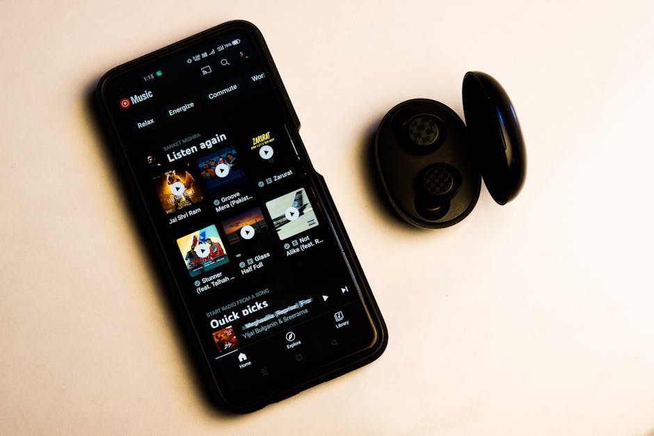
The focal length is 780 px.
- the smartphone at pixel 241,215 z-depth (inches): 13.7
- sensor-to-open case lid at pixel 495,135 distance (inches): 13.2
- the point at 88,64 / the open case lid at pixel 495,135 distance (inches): 7.4
